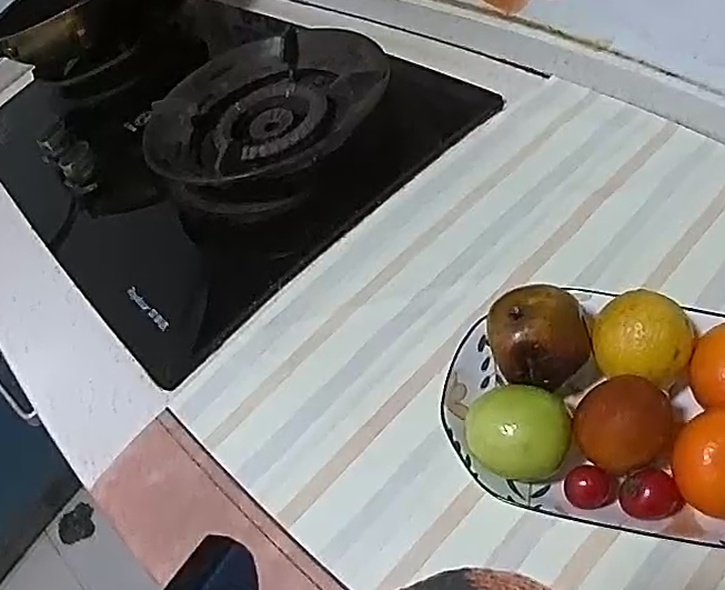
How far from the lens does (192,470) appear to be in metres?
0.456

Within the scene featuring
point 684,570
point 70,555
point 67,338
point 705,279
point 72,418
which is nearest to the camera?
point 684,570

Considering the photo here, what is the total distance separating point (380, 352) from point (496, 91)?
310mm

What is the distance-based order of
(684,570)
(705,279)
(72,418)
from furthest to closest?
(72,418) > (705,279) > (684,570)

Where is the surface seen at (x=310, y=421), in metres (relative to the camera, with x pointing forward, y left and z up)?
(0.456, 0.037, -0.084)

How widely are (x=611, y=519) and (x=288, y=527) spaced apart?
0.199 meters

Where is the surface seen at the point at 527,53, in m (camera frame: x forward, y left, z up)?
(0.641, -0.156, 0.245)

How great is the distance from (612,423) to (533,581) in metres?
0.103

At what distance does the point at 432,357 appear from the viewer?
18.22 inches

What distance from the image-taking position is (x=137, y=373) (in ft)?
1.715

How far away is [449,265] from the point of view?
51.1 centimetres

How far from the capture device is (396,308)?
0.497 metres

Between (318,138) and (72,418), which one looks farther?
(318,138)

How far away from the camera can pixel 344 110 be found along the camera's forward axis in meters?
0.619

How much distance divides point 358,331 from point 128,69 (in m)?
0.538

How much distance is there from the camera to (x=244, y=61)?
2.308 feet

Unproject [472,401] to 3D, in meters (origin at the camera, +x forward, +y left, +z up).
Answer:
(0.413, -0.067, -0.066)

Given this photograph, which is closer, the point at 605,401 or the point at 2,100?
the point at 605,401

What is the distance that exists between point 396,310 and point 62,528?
123.4cm

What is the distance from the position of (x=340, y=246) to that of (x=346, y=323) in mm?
80

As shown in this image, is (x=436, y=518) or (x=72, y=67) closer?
(x=436, y=518)

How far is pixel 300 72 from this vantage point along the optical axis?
688 millimetres

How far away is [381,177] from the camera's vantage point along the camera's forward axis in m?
0.591
